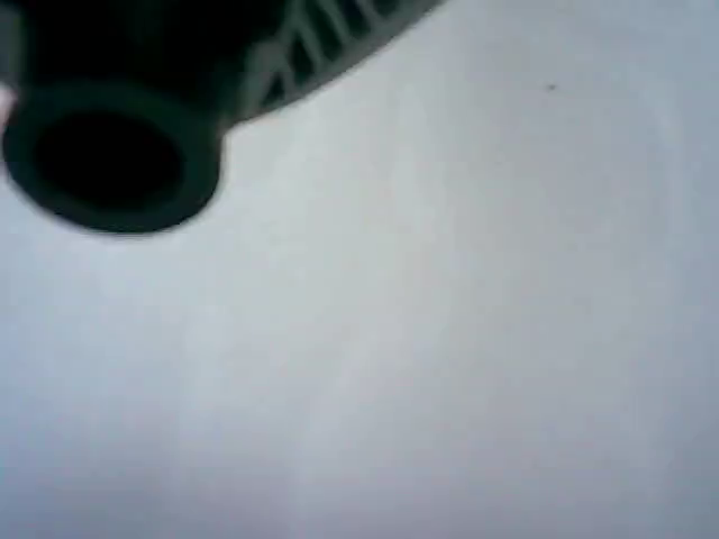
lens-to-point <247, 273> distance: 20.0 centimeters
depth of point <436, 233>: 19.0 centimeters
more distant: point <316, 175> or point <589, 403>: point <589, 403>
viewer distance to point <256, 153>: 17.9 centimeters
